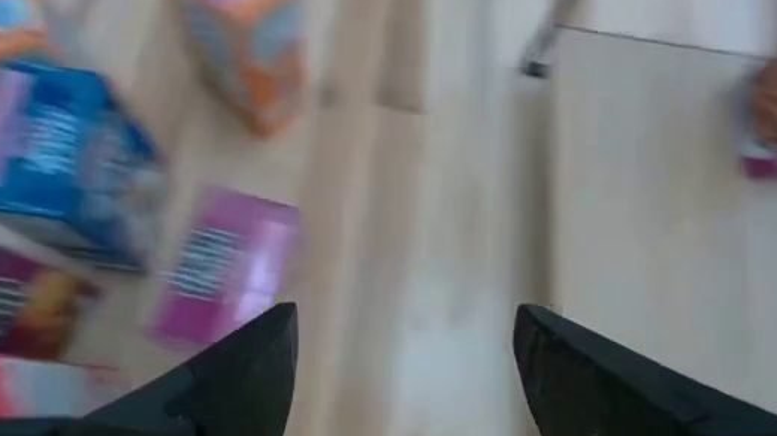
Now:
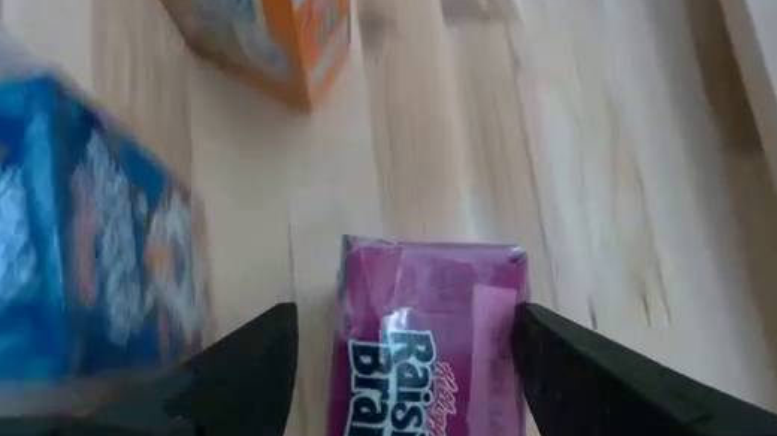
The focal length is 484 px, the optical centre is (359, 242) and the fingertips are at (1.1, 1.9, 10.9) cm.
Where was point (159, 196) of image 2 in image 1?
[145, 157]
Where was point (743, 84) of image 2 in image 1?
[547, 203]
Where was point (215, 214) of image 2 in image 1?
[186, 185]
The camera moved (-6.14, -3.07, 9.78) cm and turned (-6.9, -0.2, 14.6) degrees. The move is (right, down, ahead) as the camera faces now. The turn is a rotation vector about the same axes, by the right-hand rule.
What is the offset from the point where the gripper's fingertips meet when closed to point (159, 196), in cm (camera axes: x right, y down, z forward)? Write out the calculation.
Match in image 1: (145, 157)
Lens distortion: small
Without the rotation = (145, 157) rotated by (6.9, 0.2, -14.6) degrees = (120, 155)
Disparity in y = 155 - 196 = -41 px
Pixels from centre = 155 - 242 = -87 px
Depth = (focal length * move down - pixels from centre * move ahead) / disparity = (484 * (-3.07) - (-87) * 9.78) / (-41) = (-1485.88 - (-850.86)) / (-41) = -635.02 / (-41) = 15.5 cm
Right of the camera = (x - centre x) * depth / focal length = (159 - 359) * 15.5 / 484 = -6.4 cm
Down from the camera = (y - centre y) * depth / focal length = (196 - 242) * 15.5 / 484 = -1.5 cm
From the fingertips = (right, down, depth) - fingertips = (-6.4, -1.5, 15.5) - (1.1, 1.9, 10.9) = (-7.5, -3.4, 4.6) cm
Would the fingertips close on that exact spot? no
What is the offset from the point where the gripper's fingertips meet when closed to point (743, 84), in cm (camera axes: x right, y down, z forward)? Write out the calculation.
Match in image 1: (547, 203)
Lens distortion: small
Without the rotation = (547, 203) rotated by (6.9, 0.2, -14.6) degrees = (530, 96)
Disparity in x = 530 - 743 = -213 px
Pixels from centre = 530 - 359 = 171 px
Depth = (focal length * move right - pixels from centre * move ahead) / disparity = (484 * (-6.14) - 171 * 9.78) / (-213) = (-2971.76 - 1672.38) / (-213) = -4644.14 / (-213) = 21.8 cm
Right of the camera ~ 17.5 cm
Down from the camera ~ -7.2 cm
From the fingertips = (right, down, depth) - fingertips = (17.5, -7.2, 21.8) - (1.1, 1.9, 10.9) = (16.4, -9.1, 10.9) cm
Would the fingertips close on that exact spot? no
